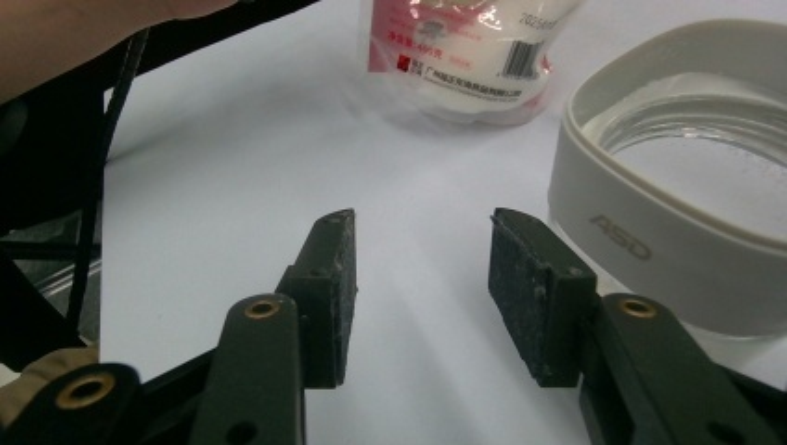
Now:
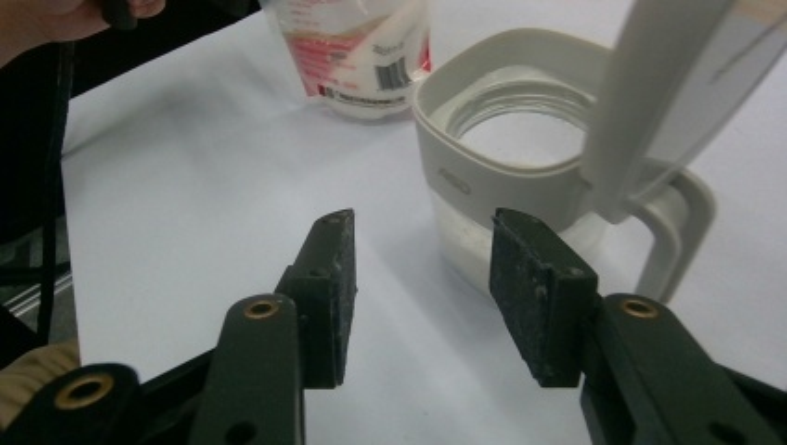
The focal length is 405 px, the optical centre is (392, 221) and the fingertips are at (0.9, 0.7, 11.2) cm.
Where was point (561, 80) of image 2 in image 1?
[770, 97]
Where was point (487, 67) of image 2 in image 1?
[660, 71]
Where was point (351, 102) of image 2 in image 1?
[449, 85]
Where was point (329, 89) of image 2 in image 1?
[418, 64]
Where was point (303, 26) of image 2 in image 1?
out of view
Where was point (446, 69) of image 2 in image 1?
[610, 68]
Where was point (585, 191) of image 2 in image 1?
out of view
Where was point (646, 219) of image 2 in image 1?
out of view
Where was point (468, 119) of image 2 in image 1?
[624, 138]
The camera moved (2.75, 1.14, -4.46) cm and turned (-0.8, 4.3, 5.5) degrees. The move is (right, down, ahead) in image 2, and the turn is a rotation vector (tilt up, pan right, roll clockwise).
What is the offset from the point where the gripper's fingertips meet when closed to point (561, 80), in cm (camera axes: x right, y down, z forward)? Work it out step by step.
Match in image 1: (770, 97)
Lens distortion: small
With the camera's turn undone = (770, 97) rotated by (0.8, -4.3, -5.5) degrees = (706, 66)
Disparity in x = 706 - 561 = 145 px
Pixels from centre = 706 - 392 = 314 px
Depth = (focal length · move right - pixels from centre · move ahead) / disparity = (405 · 2.75 - 314 · (-4.46)) / 145 = (1113.75 - (-1400.44)) / 145 = 2514.19 / 145 = 17.3 cm
Right of the camera = (x - centre x) · depth / focal length = (561 - 392) · 17.3 / 405 = 7.2 cm
Down from the camera = (y - centre y) · depth / focal length = (80 - 221) · 17.3 / 405 = -6.0 cm
From the fingertips = (right, down, depth) - fingertips = (7.2, -6.0, 17.3) - (0.9, 0.7, 11.2) = (6.3, -6.7, 6.1) cm
If I closed now, would that point be between the fingertips? no
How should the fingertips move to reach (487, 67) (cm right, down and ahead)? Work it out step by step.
Match in image 1: (660, 71)
Lens distortion: small
With the camera's turn undone = (660, 71) rotated by (0.8, -4.3, -5.5) degrees = (605, 49)
Disparity in x = 605 - 487 = 118 px
Pixels from centre = 605 - 392 = 213 px
Depth = (focal length · move right - pixels from centre · move ahead) / disparity = (405 · 2.75 - 213 · (-4.46)) / 118 = (1113.75 - (-949.98)) / 118 = 2063.73 / 118 = 17.5 cm
Right of the camera = (x - centre x) · depth / focal length = (487 - 392) · 17.5 / 405 = 4.1 cm
Down from the camera = (y - centre y) · depth / focal length = (67 - 221) · 17.5 / 405 = -6.7 cm
From the fingertips = (right, down, depth) - fingertips = (4.1, -6.7, 17.5) - (0.9, 0.7, 11.2) = (3.2, -7.4, 6.3) cm
If I closed now, would that point be between the fingertips? no
